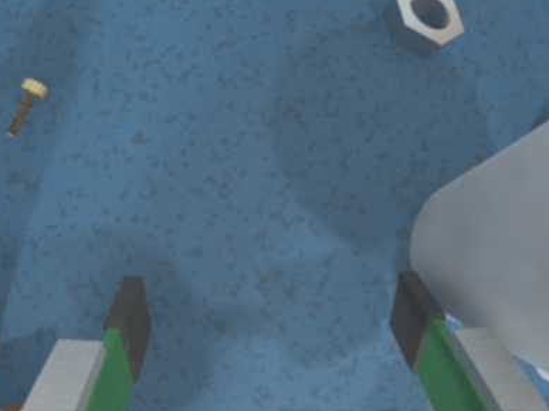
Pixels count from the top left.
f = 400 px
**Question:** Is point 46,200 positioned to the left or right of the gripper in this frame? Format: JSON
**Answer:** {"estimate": "left"}

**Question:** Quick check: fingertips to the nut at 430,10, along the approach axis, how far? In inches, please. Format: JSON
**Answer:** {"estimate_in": 2.7}

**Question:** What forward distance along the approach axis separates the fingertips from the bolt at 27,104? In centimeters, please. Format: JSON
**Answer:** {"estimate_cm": 3.6}

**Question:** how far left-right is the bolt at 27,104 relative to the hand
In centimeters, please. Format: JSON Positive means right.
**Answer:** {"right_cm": -10.1}

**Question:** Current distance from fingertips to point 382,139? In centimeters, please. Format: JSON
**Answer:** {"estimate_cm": 8.3}

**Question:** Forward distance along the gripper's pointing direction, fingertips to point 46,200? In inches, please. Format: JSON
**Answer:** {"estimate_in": 0.9}

